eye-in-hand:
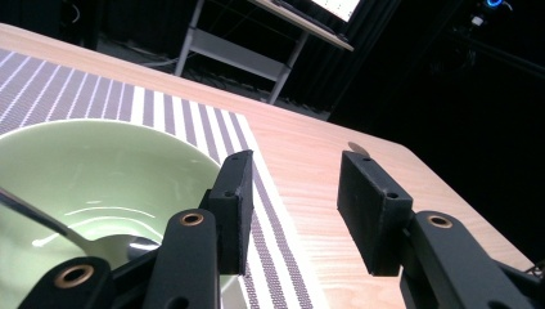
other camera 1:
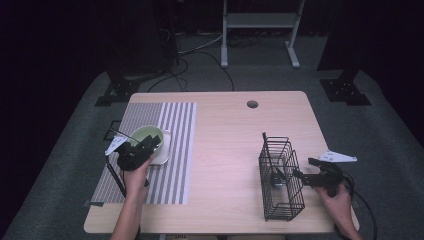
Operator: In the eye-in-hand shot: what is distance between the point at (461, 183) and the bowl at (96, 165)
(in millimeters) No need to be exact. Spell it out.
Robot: One thousand five hundred eighty-six millimetres
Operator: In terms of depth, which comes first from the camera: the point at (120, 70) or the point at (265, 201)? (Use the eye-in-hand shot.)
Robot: The point at (265, 201)
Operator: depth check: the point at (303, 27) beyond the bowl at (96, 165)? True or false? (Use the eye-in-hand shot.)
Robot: True
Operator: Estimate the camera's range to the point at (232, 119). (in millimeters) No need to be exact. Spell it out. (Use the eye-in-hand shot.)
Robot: Three hundred ninety-five millimetres
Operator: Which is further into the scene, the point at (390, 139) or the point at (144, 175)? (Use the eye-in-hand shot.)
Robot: The point at (390, 139)
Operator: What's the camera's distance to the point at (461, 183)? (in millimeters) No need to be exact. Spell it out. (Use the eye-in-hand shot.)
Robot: One thousand three hundred sixty-one millimetres
